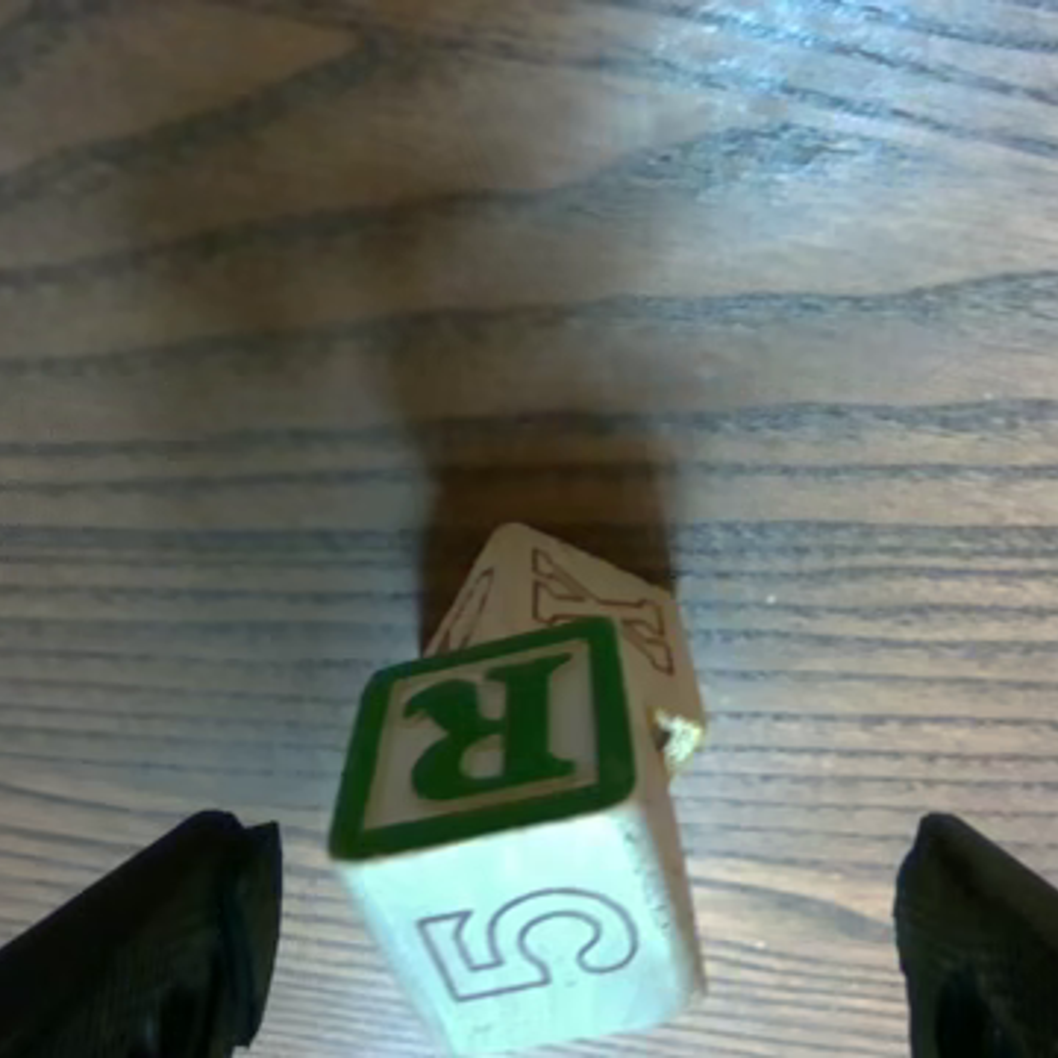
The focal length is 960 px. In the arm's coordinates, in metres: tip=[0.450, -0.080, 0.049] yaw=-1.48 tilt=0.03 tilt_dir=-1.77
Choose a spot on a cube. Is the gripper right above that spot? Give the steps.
Cube: pixel (504, 824)
Going straight down, the gripper lands at: (547, 868)
Gap right in the picture ~ -0.004 m
Gap up in the picture ~ 0.012 m
Picture right, in the arm's axes = (cos(yaw), sin(yaw)) = (cos(-1.48), sin(-1.48)) = (0.091, -0.996)
Picture up, in the arm's axes = (-sin(yaw), cos(yaw)) = (0.996, 0.091)
Move = gap right * picture right + gap up * picture up = -0.004 * (0.091, -0.996) + 0.012 * (0.996, 0.091) = (0.012, 0.005) m
Target = tip + move = (0.450, -0.080) + (0.012, 0.005) = (0.462, -0.075) m
Distance to move = sqrt(0.012**2 + 0.005**2) = 0.013 m
Lined up (within 0.02 m)? 0.013 < 0.02, so yes
